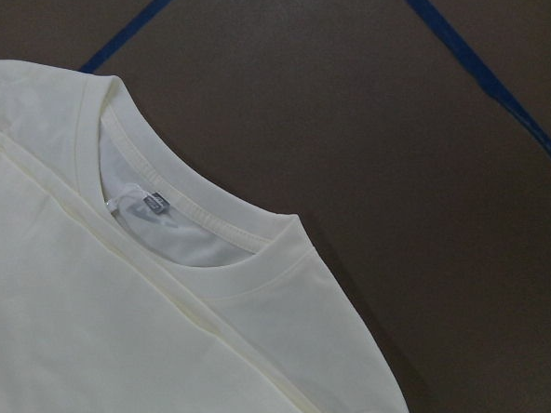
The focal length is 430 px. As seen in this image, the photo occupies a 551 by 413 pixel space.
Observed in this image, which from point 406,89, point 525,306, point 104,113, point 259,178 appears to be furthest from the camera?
point 104,113

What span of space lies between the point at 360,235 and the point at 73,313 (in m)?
0.21

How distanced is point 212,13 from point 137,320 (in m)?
0.22

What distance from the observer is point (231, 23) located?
29.4cm

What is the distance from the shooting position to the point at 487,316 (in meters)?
0.24

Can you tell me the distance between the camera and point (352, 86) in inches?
10.63

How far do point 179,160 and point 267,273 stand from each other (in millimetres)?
97

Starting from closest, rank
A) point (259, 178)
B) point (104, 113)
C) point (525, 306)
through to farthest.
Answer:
1. point (525, 306)
2. point (259, 178)
3. point (104, 113)

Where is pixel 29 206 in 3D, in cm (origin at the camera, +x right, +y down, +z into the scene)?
(-18.1, 0.0, 31.7)

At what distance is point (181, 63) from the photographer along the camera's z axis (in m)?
0.30

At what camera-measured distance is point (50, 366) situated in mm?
312

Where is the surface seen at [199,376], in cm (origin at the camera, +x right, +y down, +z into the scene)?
(-5.0, 11.2, 28.2)

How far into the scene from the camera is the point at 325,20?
27.7cm

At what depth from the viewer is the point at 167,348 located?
11.39 inches

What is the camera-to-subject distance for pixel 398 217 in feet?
0.84

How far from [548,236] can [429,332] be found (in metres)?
0.08

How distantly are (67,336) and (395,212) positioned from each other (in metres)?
0.25

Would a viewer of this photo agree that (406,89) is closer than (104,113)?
Yes

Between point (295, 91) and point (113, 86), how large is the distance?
128 millimetres

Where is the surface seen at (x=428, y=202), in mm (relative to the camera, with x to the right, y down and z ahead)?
(90, -2, 254)

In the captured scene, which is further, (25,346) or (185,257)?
(25,346)

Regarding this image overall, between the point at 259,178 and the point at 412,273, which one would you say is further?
the point at 259,178

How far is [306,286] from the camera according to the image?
26.7 cm
